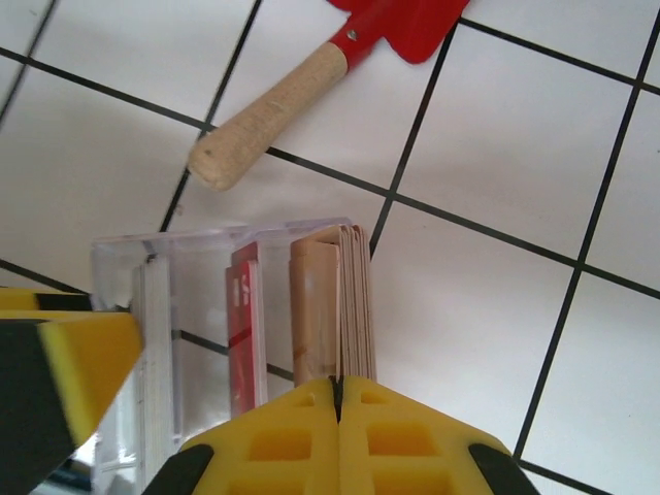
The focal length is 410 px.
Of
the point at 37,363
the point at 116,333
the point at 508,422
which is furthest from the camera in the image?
the point at 508,422

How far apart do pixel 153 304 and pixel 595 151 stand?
219 millimetres

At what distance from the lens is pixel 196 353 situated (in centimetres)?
19.6

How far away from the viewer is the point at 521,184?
8.03 inches

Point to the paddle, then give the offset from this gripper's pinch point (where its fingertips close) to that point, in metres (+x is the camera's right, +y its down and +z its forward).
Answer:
(278, 103), offset (-0.024, -0.098, 0.081)

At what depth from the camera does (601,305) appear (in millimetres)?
200

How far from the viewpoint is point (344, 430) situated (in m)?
0.068

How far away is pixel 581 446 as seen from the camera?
19.4 cm

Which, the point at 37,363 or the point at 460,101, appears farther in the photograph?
the point at 460,101

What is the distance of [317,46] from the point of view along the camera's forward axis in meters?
0.209

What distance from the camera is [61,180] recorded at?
20.3 cm

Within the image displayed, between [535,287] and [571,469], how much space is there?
3.49 inches

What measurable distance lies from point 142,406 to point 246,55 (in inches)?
6.72

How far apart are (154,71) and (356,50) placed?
0.104 meters

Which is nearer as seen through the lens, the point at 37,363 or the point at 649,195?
the point at 37,363

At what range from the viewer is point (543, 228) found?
7.97 inches

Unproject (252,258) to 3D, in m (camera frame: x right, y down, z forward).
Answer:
(-0.028, 0.002, 0.148)

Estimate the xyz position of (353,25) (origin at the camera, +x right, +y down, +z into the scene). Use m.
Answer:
(0.011, -0.109, 0.194)
